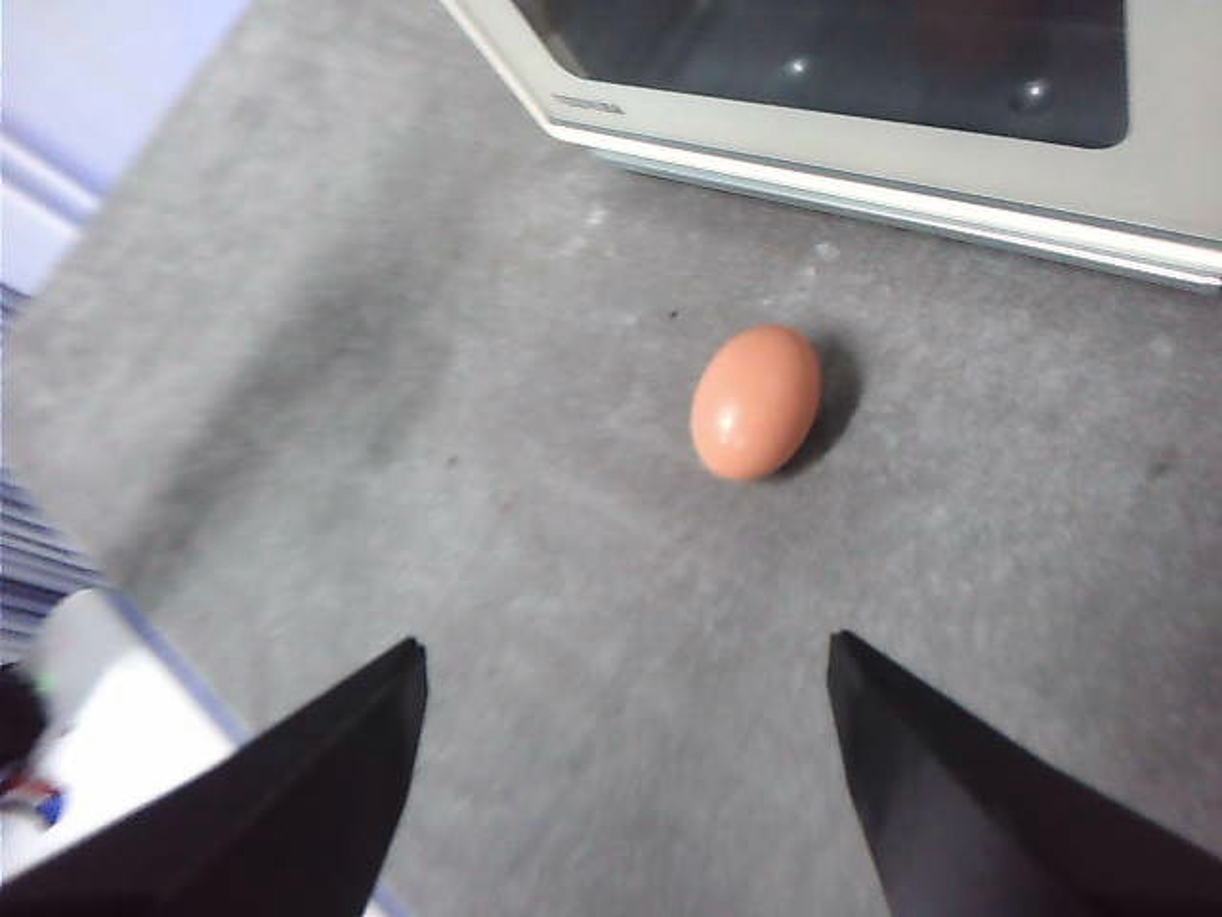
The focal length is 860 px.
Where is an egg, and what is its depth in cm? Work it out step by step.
Position in the image: (760, 383)
Endpoints: (755, 327), (755, 478)
Size in the image = 478 - 327 = 151 px
Actual size ≈ 5.6 cm
Depth = focal length · actual size / size in the image = 860 · 5.6 / 151 = 31.9 cm
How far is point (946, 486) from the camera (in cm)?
29.1
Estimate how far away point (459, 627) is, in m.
0.36
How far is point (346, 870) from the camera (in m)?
0.10
